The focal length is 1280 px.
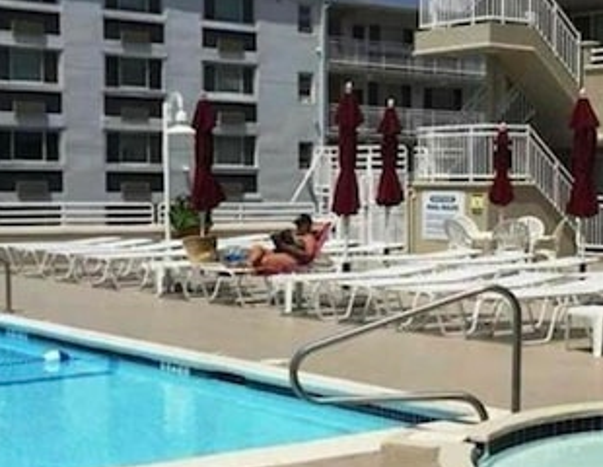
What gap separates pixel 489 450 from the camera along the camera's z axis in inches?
222

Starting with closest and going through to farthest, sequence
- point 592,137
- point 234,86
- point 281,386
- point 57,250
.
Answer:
point 281,386 < point 592,137 < point 57,250 < point 234,86

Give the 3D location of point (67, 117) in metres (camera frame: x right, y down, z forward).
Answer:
(-10.37, -5.11, 58.48)

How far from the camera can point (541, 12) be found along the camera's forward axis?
2574cm

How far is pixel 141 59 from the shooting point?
6115cm

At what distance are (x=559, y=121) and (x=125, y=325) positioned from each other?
47.7 ft

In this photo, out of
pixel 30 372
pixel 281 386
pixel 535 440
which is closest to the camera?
pixel 535 440

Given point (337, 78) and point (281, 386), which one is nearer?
point (281, 386)

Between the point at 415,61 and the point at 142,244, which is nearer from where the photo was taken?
the point at 142,244

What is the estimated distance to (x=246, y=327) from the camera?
14006mm

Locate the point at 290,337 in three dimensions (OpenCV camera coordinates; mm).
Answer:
(-108, 1059, 13071)

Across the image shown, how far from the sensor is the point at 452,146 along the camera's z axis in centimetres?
2467

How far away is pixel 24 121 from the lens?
5736 centimetres

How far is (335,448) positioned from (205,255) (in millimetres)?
10636

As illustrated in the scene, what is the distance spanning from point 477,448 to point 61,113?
54.6 m

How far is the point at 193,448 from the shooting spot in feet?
30.8

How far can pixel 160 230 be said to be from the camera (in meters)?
28.0

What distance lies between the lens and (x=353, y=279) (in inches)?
567

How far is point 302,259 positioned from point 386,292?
1924 millimetres

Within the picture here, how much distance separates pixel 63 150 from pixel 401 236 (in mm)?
35455

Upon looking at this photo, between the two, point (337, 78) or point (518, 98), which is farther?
point (337, 78)

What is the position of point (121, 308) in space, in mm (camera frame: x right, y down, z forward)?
(-2271, 954, 16462)

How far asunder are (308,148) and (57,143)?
12.6 metres
